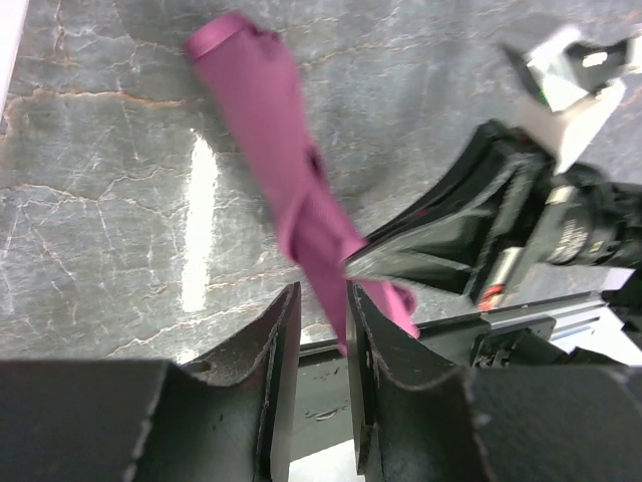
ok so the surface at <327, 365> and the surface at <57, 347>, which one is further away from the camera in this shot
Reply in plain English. In this photo, of the surface at <327, 365> and the surface at <57, 347>, the more distant one is the surface at <327, 365>.
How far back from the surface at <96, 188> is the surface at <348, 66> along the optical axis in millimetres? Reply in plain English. The surface at <348, 66> is more remote from the camera than the surface at <96, 188> by 57 mm.
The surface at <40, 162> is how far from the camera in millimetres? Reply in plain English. The depth at the surface at <40, 162> is 199 mm.
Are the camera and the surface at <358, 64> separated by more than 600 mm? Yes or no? no
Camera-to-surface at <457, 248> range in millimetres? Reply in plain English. The camera is separated from the surface at <457, 248> by 248 mm.
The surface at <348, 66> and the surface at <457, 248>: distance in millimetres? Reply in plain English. The 3D distance between the surface at <348, 66> and the surface at <457, 248> comes to 146 mm.
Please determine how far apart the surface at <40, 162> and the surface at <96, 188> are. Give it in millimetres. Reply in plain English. The distance separating the surface at <40, 162> and the surface at <96, 188> is roughly 28 mm.
